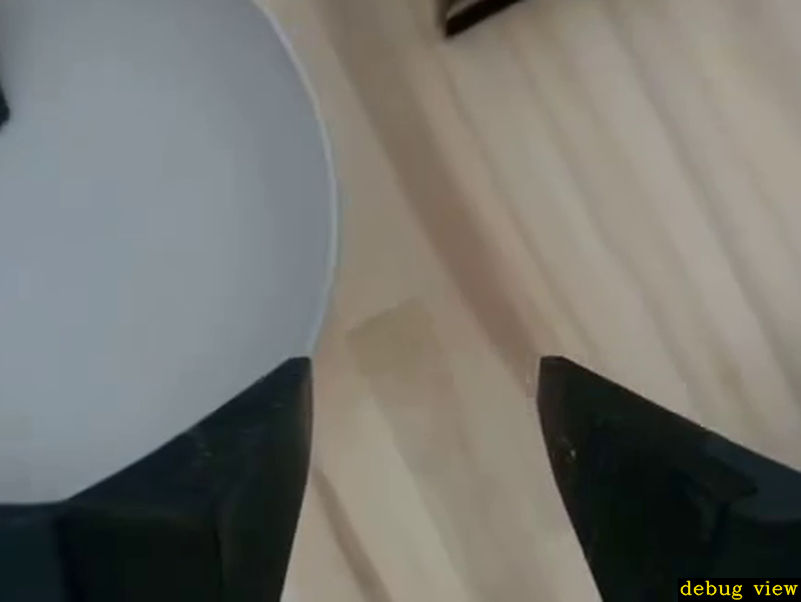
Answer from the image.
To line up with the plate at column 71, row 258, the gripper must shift left.
